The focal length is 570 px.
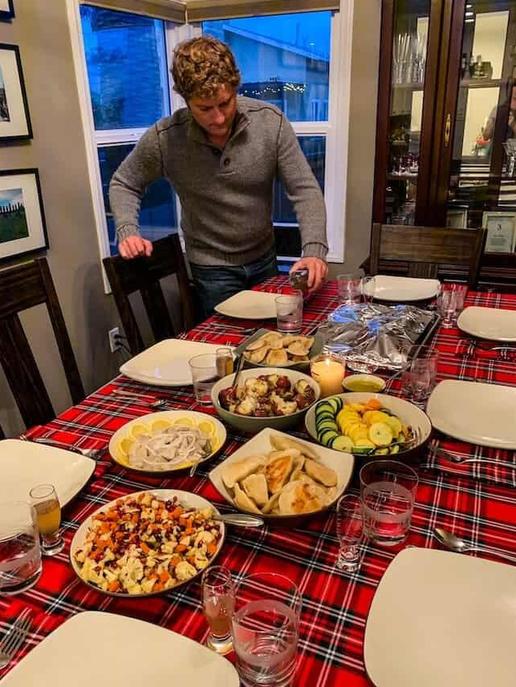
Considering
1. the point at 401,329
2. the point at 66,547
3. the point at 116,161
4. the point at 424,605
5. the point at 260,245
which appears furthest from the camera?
the point at 116,161

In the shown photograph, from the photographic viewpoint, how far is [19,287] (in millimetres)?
1614

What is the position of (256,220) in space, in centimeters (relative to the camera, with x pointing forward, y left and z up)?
(233, 1, 50)

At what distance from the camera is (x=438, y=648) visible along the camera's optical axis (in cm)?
70

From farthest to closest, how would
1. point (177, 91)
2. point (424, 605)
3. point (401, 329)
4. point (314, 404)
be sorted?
point (177, 91), point (401, 329), point (314, 404), point (424, 605)

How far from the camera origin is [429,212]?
2.85 meters

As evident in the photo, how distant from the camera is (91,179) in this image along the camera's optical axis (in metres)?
2.64

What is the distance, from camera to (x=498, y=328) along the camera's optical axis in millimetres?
1698

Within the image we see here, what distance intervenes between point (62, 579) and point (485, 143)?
270 cm

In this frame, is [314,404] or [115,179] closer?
[314,404]

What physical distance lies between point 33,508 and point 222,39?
3137 mm

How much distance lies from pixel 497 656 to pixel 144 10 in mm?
3089

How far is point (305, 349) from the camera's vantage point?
146 cm

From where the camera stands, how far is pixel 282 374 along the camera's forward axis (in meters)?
1.36

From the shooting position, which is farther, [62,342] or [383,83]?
[383,83]

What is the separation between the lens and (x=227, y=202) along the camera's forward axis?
2.26 metres

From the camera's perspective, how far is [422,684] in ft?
2.15

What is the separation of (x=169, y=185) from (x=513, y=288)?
205 centimetres

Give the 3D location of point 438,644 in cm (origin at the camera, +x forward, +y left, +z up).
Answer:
(71, -23, -38)

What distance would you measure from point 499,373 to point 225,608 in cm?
102

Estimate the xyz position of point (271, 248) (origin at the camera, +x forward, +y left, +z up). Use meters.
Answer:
(2.48, -0.06, 0.41)

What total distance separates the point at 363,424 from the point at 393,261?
54.4 inches

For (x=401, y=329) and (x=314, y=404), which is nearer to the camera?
(x=314, y=404)
